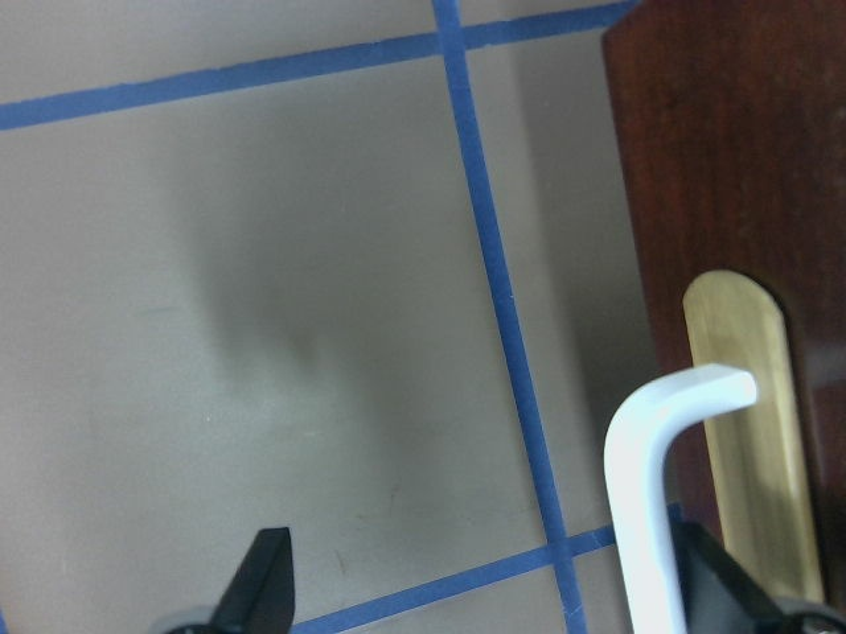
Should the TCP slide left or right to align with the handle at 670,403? right
